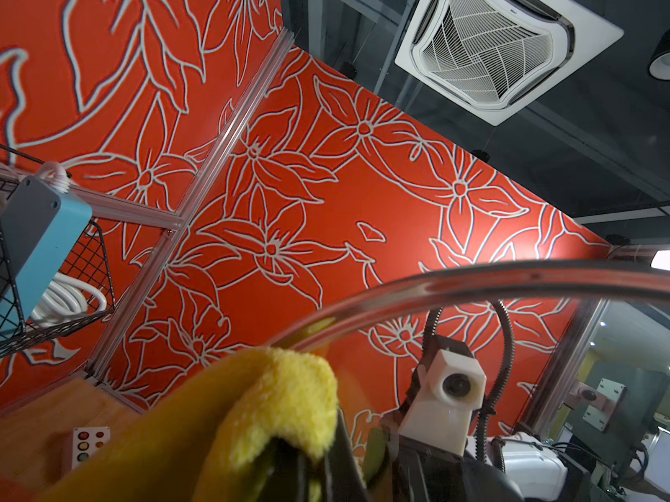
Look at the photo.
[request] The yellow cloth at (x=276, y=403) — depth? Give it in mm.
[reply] 70 mm
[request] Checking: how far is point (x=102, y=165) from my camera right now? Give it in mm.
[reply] 407 mm
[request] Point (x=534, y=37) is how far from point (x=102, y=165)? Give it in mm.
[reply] 2025 mm
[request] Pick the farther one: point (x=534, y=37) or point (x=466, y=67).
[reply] point (x=466, y=67)
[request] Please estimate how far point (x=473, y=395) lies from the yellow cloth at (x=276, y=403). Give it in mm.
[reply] 205 mm
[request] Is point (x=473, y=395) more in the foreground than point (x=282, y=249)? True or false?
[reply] true
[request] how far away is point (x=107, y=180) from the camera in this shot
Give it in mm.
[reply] 431 mm
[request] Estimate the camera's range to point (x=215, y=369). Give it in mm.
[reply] 85 mm
